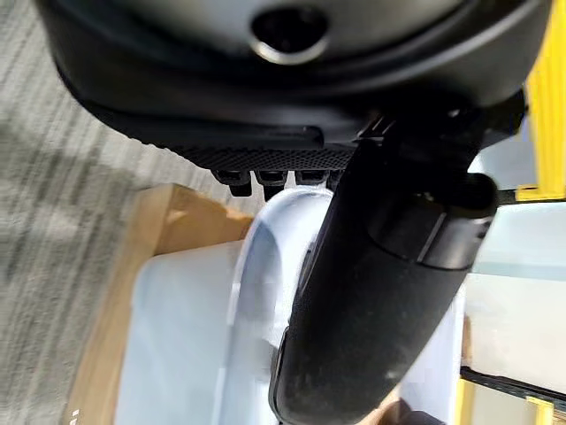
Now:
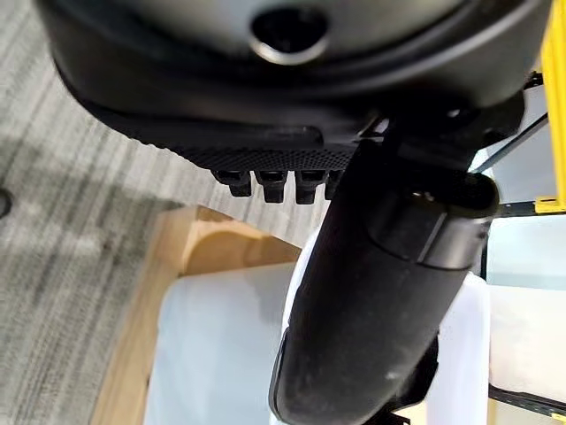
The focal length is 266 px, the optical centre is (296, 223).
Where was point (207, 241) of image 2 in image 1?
[184, 219]
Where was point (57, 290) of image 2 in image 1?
[30, 268]
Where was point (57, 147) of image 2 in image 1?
[26, 120]
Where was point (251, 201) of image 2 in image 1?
hidden
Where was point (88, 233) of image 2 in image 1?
[62, 210]
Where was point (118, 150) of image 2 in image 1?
[91, 124]
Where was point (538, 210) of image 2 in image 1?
[519, 198]
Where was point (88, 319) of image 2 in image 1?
[63, 297]
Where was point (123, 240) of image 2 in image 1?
[99, 218]
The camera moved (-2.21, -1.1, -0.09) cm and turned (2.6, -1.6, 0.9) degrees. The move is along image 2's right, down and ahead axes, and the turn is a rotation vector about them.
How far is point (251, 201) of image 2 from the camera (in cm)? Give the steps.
Match in image 1: hidden, so can't triangulate
Estimated depth ≈ 65.1 cm
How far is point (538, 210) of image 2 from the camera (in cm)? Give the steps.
Match in image 1: (519, 198)
Lens distortion: small
With the camera's turn undone = (519, 198) rotated by (-2.6, 1.6, -0.9) degrees = (531, 206)
Parallax in x = 531 − 538 = -7 px, too small to triangulate
Estimated depth ≈ 68.4 cm
